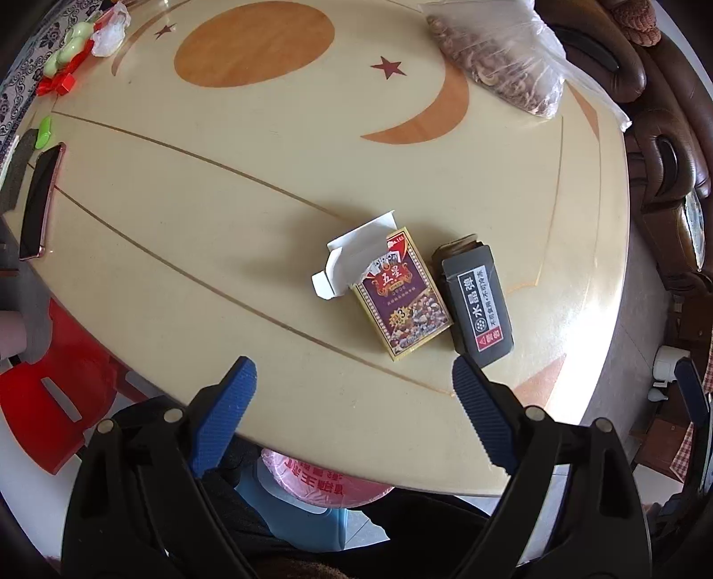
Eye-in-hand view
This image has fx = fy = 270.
Query: Point to the cream table.
Result: <222, 249>
Query: Give me the range from the camera to the opened playing-card box. Report lengths in millimetres. A rough figure will do. Answer in a sentence.
Result: That's 207 mm.
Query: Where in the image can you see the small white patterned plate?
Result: I can't tell, because I don't see any small white patterned plate.
Query: what is distance of the surface at <445, 409> to the camera
Report lengths in millimetres. A rough figure will do. Answer in a sentence.
Result: It's 236 mm away.
